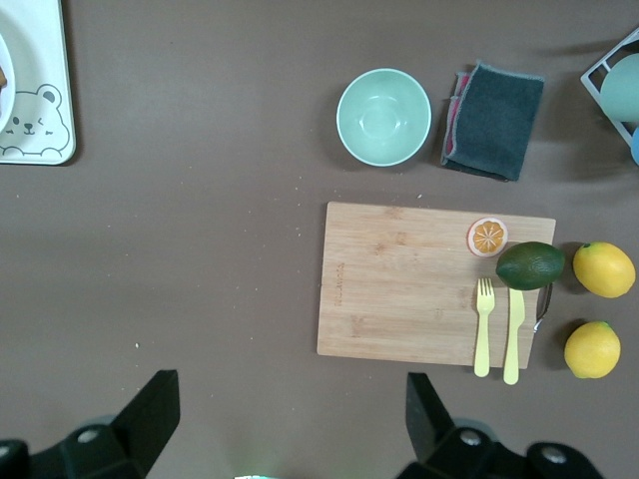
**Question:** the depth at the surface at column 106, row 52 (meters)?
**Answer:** 0.537

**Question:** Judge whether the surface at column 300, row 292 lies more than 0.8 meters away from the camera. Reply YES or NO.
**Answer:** NO

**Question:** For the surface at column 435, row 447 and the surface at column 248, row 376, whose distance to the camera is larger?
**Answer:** surface at column 248, row 376

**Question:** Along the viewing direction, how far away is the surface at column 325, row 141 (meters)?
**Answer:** 0.551

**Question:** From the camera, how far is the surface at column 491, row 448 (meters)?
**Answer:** 0.101

